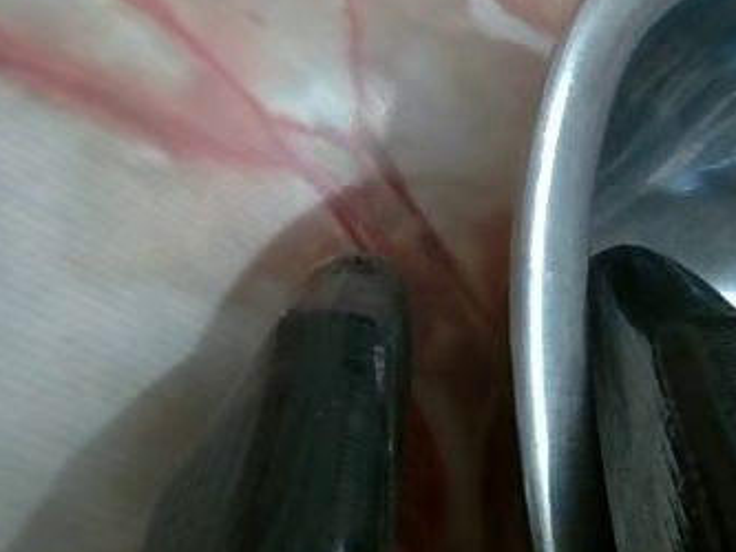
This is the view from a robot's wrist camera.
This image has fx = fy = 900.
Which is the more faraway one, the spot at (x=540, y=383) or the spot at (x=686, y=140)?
The spot at (x=686, y=140).
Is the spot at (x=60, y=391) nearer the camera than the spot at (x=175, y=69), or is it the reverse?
The spot at (x=60, y=391).
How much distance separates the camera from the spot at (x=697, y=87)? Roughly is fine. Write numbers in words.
Fifteen centimetres.
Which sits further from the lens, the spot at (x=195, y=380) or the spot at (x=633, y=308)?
The spot at (x=195, y=380).
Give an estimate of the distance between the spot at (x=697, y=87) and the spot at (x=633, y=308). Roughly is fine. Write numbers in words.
Eight centimetres.
